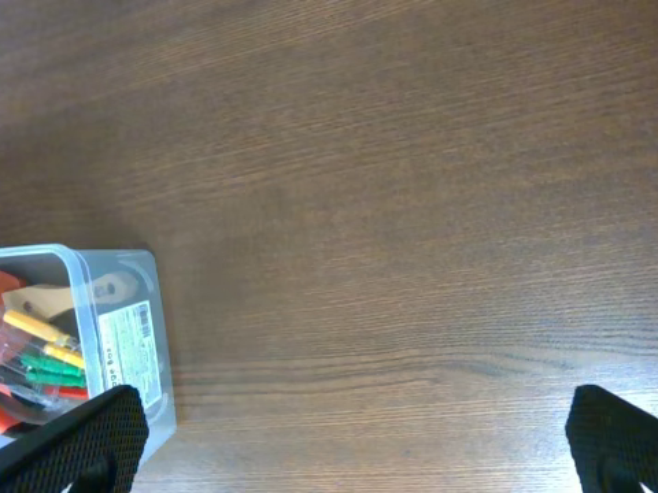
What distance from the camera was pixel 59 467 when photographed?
0.07 metres

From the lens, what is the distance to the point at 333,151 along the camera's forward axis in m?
0.34

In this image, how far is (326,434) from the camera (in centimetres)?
35.9

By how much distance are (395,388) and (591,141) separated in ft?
0.75

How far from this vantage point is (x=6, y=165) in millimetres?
420

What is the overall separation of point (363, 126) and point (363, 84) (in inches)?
1.25

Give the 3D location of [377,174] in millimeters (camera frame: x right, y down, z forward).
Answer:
(37, -54, 335)

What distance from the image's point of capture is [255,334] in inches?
14.51

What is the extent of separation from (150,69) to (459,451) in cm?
39.6

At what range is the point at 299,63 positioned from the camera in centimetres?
34.5

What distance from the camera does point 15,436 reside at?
0.42m

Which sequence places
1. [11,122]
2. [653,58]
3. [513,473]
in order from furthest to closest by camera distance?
[11,122] → [513,473] → [653,58]

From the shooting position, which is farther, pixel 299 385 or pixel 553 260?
pixel 299 385

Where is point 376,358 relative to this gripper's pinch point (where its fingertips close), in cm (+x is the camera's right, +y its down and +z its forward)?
(3.3, 5.2, 25.0)

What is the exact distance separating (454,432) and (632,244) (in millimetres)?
187

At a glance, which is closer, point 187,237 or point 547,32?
point 547,32

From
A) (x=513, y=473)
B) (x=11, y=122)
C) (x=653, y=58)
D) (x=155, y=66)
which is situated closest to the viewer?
(x=653, y=58)

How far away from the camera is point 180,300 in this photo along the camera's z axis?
0.38 metres

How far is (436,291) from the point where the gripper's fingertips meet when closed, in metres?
0.25

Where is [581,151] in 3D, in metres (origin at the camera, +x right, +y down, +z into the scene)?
(0.176, -0.066, 0.299)

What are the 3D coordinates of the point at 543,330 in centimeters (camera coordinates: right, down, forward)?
(15.5, 6.1, 31.3)

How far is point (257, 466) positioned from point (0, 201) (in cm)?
33.6

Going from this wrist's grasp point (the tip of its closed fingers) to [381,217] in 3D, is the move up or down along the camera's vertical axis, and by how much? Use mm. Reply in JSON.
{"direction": "up", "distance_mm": 57}

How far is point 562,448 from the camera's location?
1.031 ft

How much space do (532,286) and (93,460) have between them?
0.30 metres

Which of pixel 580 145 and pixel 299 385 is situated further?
pixel 299 385

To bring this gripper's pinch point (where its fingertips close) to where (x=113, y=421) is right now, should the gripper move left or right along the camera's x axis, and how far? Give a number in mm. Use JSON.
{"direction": "left", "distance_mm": 45}
